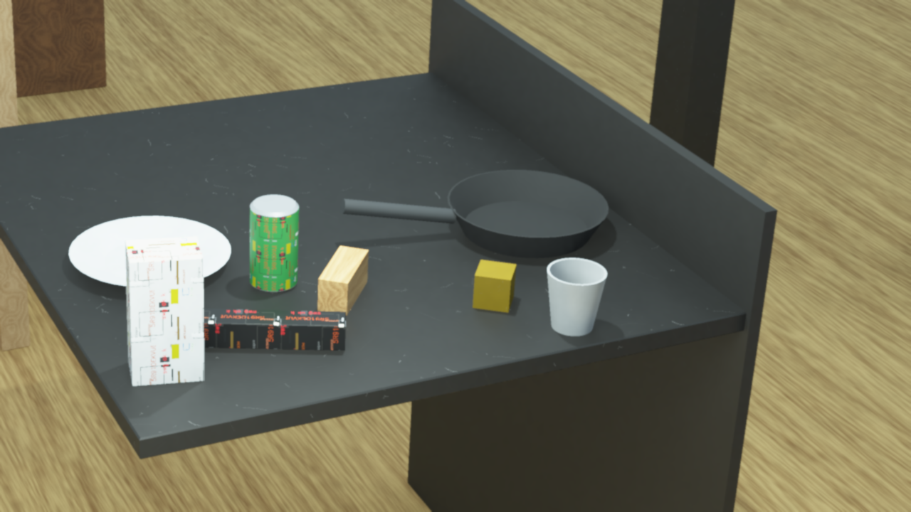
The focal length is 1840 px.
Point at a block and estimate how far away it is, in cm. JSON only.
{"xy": [343, 279], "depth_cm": 246.7}
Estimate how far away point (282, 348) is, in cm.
238.7
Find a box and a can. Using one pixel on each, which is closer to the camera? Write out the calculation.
Box: pixel (165, 310), depth ≈ 224.8 cm
Can: pixel (273, 243), depth ≈ 248.9 cm
Compare the depths: 224.8 < 248.9
Closer to the camera: box
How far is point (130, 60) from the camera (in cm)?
580.1
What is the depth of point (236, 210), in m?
2.76
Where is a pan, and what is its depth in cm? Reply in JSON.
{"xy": [509, 212], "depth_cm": 279.7}
